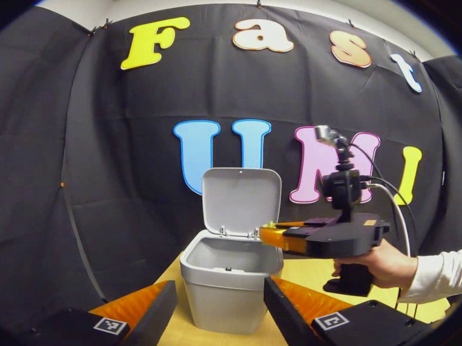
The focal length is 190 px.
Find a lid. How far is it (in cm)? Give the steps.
Pixel: (240, 190)
Edge pixels: (202, 201), (280, 202)
Apparent size = sqrt((280 - 202)**2 + (202 - 201)**2) = 78 px
Physical size ~ 19.5 cm
Distance from the camera = focal length * physical size / apparent size = 190 * 19.5 / 78 = 47.5 cm
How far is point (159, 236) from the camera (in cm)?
80.7
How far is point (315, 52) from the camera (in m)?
0.506
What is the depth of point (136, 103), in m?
0.637
